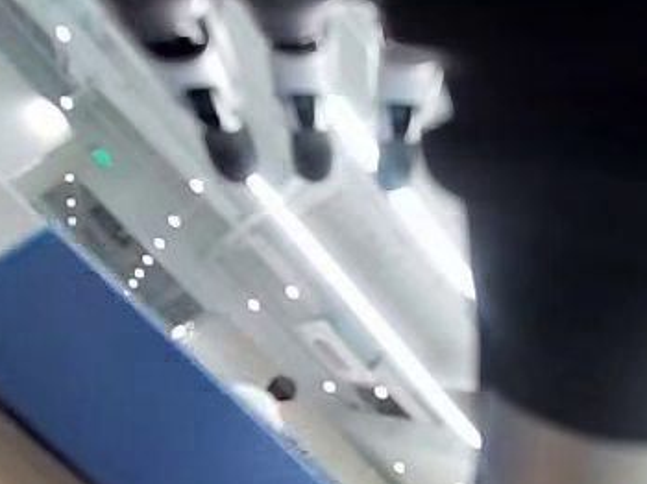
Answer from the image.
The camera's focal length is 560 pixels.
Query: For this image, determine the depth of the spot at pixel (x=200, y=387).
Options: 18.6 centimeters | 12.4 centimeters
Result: 12.4 centimeters
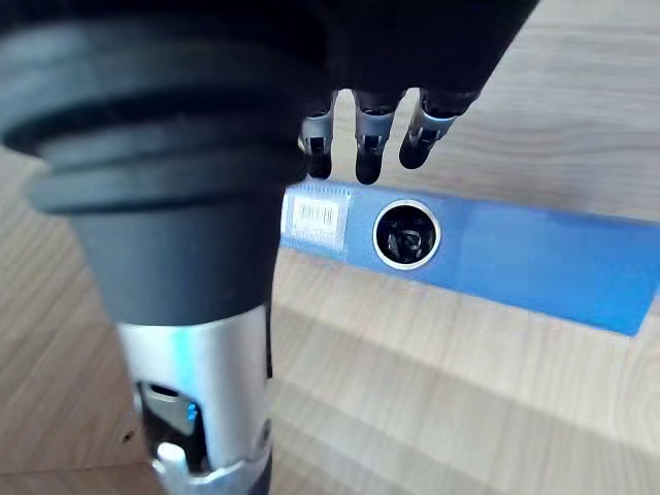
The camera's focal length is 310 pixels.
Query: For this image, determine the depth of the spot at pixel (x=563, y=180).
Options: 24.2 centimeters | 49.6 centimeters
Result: 24.2 centimeters
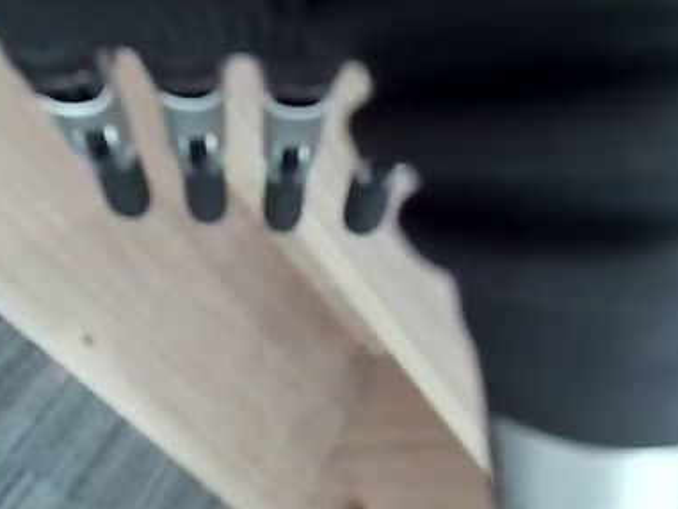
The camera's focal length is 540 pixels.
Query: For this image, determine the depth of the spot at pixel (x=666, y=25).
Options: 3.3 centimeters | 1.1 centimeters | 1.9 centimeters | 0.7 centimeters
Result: 3.3 centimeters
